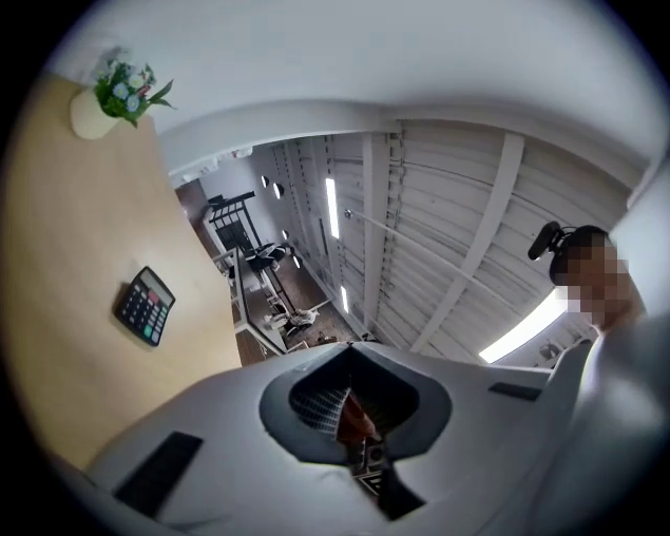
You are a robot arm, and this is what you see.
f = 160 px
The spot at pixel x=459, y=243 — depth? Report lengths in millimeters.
1536mm
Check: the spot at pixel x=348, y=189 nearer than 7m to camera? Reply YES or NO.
YES
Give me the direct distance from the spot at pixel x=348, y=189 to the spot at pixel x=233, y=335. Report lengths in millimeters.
3042mm
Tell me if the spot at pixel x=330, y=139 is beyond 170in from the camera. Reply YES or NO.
NO
